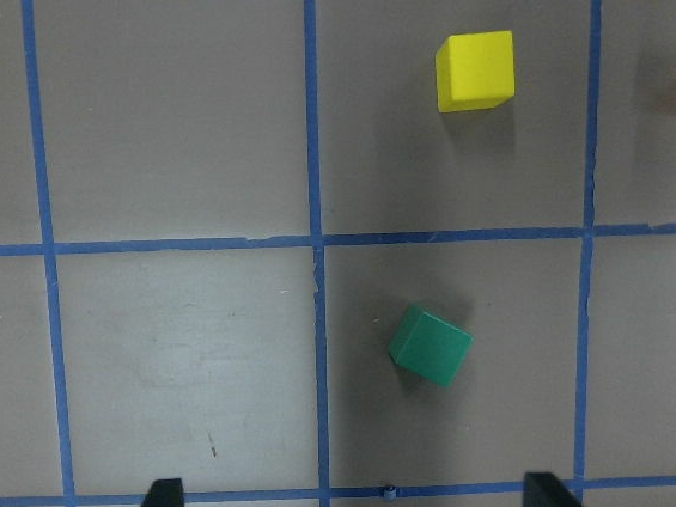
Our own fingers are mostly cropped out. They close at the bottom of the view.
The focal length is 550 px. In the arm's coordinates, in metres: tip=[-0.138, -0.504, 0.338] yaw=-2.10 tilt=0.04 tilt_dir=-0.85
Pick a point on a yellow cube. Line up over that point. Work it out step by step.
Yellow cube: pixel (474, 62)
Spot straight below the gripper: (318, 322)
Gap right in the image ≈ 0.123 m
Gap up in the image ≈ 0.208 m
Image right, in the arm's axes = (cos(yaw), sin(yaw)) = (cos(-2.10), sin(-2.10)) = (-0.505, -0.863)
Image up, in the arm's axes = (-sin(yaw), cos(yaw)) = (0.863, -0.505)
Move = gap right × image right + gap up × image up = 0.123 × (-0.505, -0.863) + 0.208 × (0.863, -0.505) = (0.117, -0.211) m
New position = tip + move = (-0.138, -0.504) + (0.117, -0.211) = (-0.021, -0.715) m
Length of the move = √(0.117² + (-0.211)²) = 0.241 m
Already lined up (within 0.02 m)? 0.241 ≥ 0.02, so no
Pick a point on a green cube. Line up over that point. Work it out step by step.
Green cube: pixel (431, 347)
Spot straight below the gripper: (318, 322)
Gap right in the image ≈ 0.090 m
Gap up in the image ≈ -0.016 m
Image right, in the arm's axes = (cos(yaw), sin(yaw)) = (cos(-2.10), sin(-2.10)) = (-0.505, -0.863)
Image up, in the arm's axes = (-sin(yaw), cos(yaw)) = (0.863, -0.505)
Move = gap right × image right + gap up × image up = 0.090 × (-0.505, -0.863) + (-0.016) × (0.863, -0.505) = (-0.059, -0.070) m
New position = tip + move = (-0.138, -0.504) + (-0.059, -0.070) = (-0.197, -0.574) m
Length of the move = √((-0.059)² + (-0.070)²) = 0.092 m
Already lined up (within 0.02 m)? 0.092 ≥ 0.02, so no
